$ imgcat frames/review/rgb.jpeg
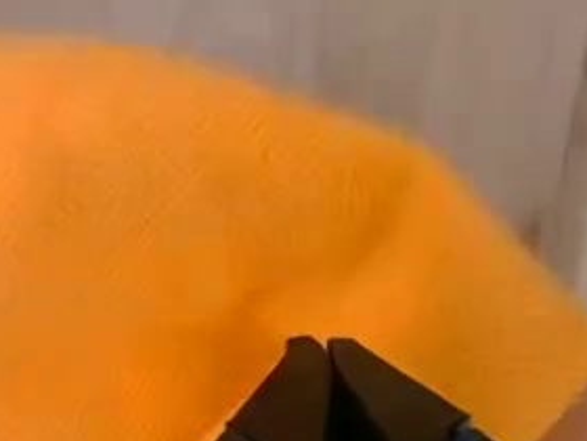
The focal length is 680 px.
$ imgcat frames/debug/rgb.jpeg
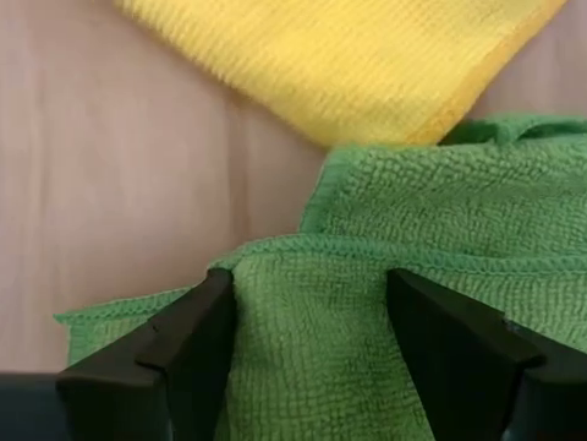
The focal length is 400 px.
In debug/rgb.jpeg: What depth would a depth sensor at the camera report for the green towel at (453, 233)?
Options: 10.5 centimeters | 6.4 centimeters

10.5 centimeters

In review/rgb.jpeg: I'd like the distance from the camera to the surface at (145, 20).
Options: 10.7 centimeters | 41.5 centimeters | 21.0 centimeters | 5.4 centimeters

21.0 centimeters

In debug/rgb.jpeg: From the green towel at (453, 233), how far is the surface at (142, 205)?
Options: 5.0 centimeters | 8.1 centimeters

8.1 centimeters

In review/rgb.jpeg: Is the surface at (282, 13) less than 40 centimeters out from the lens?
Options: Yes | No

Yes

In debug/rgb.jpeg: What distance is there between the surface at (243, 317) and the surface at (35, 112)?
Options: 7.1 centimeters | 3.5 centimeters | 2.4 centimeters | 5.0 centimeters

7.1 centimeters

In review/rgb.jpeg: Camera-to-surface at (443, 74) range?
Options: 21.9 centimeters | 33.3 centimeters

21.9 centimeters

